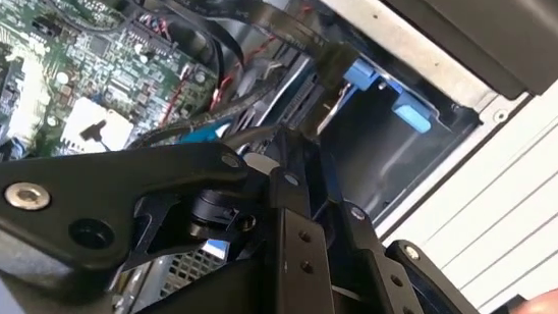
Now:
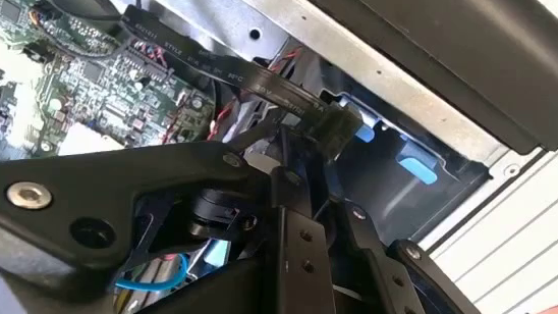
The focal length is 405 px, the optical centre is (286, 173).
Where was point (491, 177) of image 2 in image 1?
[481, 123]
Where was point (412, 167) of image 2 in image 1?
[407, 115]
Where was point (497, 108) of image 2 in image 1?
[486, 52]
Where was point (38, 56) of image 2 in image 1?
[46, 29]
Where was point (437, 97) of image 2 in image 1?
[429, 41]
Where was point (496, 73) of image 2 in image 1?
[484, 18]
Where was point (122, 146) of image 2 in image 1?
[127, 120]
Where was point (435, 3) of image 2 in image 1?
out of view
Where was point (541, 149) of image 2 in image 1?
[527, 94]
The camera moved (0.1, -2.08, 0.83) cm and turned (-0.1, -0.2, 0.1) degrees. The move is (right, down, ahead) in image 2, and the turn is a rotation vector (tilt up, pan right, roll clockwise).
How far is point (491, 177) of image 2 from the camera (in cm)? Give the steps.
Match in image 1: (481, 123)
Lens distortion: small
With the camera's turn undone = (481, 123) rotated by (0.1, 0.2, -0.1) degrees = (483, 122)
Shift in y = 122 − 177 = -55 px
Pixels from centre = 122 − 173 = -51 px
Depth = (focal length × move down − pixels from centre × move ahead) / shift = (405 × (-2.08) − (-51) × 0.83) / (-55) = (-842.4 − (-42.33)) / (-55) = -800.07 / (-55) = 14.5 cm
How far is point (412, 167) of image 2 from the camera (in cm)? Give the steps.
Match in image 1: (407, 115)
Lens distortion: small
With the camera's turn undone = (407, 115) rotated by (0.1, 0.2, -0.1) degrees = (408, 114)
Shift in y = 114 − 167 = -53 px
Pixels from centre = 114 − 173 = -59 px
Depth = (focal length × move down − pixels from centre × move ahead) / shift = (405 × (-2.08) − (-59) × 0.83) / (-53) = (-842.4 − (-48.97)) / (-53) = -793.43 / (-53) = 15.0 cm
